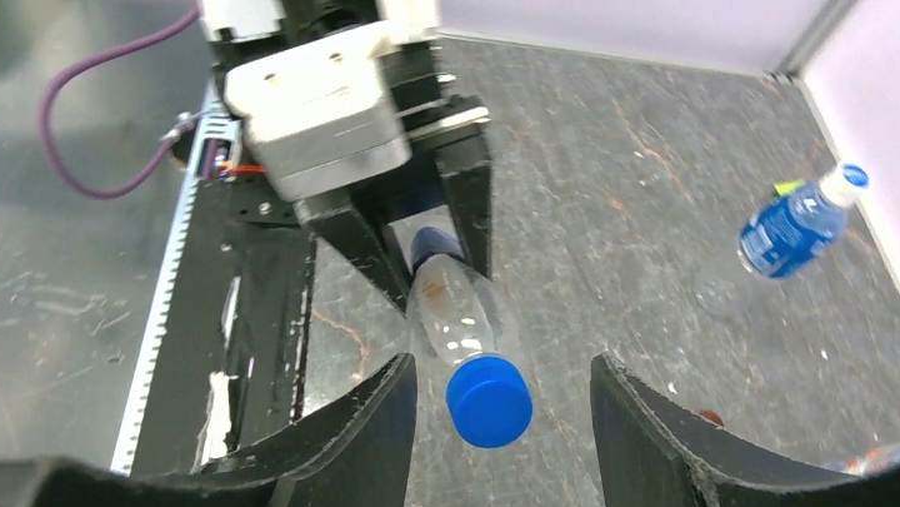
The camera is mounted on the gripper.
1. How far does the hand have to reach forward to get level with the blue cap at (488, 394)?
1.3 cm
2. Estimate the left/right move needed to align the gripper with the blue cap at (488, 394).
left: 0.6 cm
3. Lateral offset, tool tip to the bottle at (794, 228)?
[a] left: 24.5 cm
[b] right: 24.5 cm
[b] right: 24.5 cm
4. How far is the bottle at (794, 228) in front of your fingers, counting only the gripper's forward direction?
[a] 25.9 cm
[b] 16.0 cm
[a] 25.9 cm
